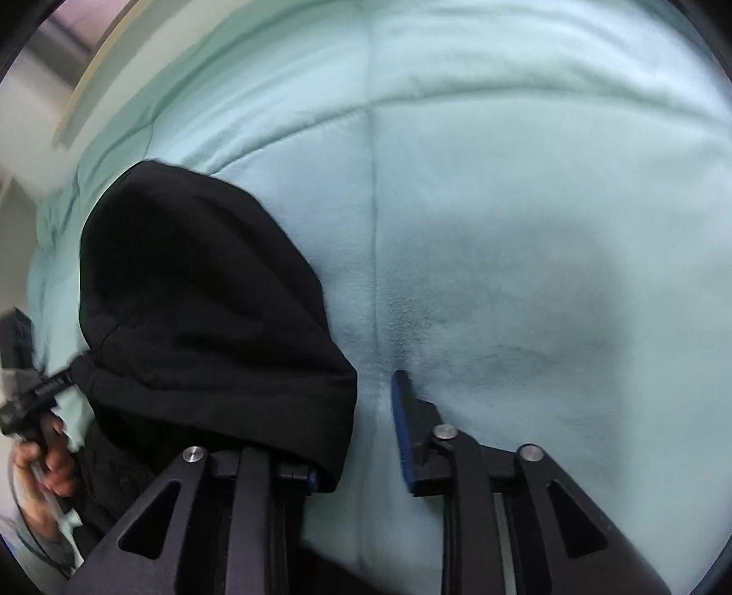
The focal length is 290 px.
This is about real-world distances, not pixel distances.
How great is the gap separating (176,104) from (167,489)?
414 mm

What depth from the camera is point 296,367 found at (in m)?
0.098

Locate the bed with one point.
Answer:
[530,205]

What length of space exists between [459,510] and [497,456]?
24 millimetres

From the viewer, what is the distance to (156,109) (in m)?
0.285

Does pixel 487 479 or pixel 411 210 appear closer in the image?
pixel 487 479

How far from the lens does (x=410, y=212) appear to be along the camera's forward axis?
12.0cm

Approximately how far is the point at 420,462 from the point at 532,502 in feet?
0.106

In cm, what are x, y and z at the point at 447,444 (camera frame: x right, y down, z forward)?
(2.2, 4.0, 6.8)

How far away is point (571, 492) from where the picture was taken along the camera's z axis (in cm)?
4.4

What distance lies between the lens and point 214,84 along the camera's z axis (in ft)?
0.699

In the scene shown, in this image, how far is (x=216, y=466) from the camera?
0.196 ft

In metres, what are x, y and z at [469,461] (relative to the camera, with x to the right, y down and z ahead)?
(0.027, 0.042, 0.062)

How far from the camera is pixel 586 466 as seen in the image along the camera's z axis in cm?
7.1

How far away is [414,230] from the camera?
0.119 m
